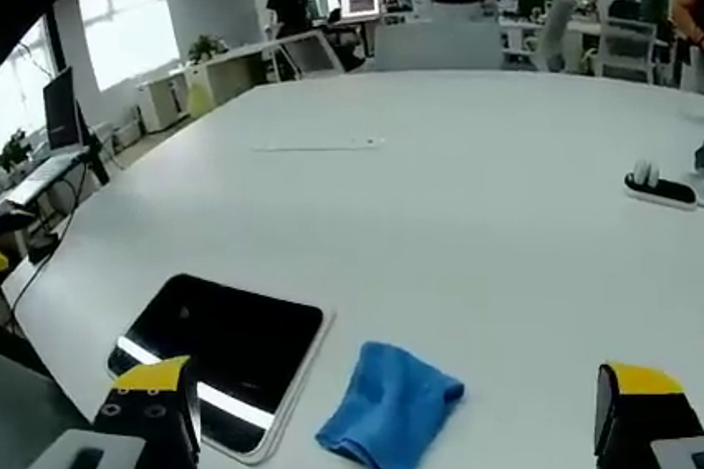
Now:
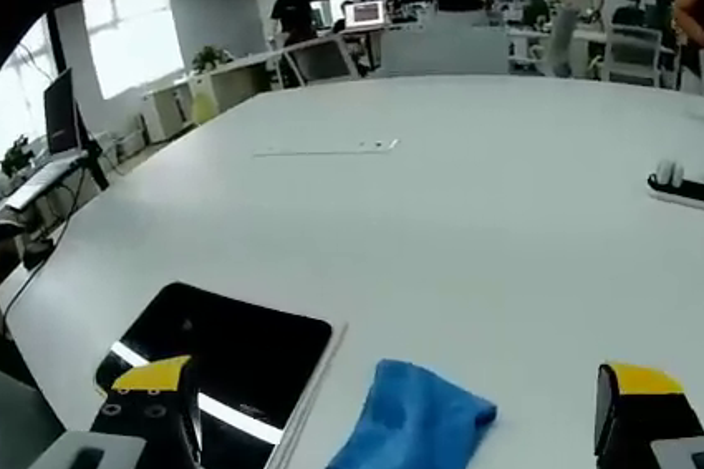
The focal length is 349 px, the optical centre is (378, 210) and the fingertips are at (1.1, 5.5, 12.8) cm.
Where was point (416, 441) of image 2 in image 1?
[393, 413]
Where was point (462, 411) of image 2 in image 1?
[433, 388]
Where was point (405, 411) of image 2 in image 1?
[384, 388]
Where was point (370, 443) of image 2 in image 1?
[354, 413]
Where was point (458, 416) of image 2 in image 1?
[429, 392]
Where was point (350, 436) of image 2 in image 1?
[337, 408]
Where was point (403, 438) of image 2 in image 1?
[381, 410]
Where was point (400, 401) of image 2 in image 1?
[380, 378]
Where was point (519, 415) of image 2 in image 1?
[486, 393]
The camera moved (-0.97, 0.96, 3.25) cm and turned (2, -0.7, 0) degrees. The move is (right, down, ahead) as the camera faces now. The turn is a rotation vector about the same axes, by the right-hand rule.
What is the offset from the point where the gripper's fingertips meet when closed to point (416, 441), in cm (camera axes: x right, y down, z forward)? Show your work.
Same point in image 1: (393, 413)
Lens distortion: too large to triangulate
Depth ≈ 16.4 cm
Right of the camera ≈ 2.1 cm
Down from the camera ≈ 13.0 cm
Offset = (right, down, depth) − fingertips = (2.1, 13.0, 16.4) − (1.1, 5.5, 12.8) = (1.0, 7.5, 3.6) cm
Is that point where the fingertips would close? no
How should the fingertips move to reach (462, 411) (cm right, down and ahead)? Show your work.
Same point in image 1: (433, 388)
Lens distortion: too large to triangulate
Depth ≈ 18.0 cm
Right of the camera ≈ 5.1 cm
Down from the camera ≈ 12.1 cm
Offset = (right, down, depth) − fingertips = (5.1, 12.1, 18.0) − (1.1, 5.5, 12.8) = (4.0, 6.6, 5.2) cm
Is that point where the fingertips would close? no
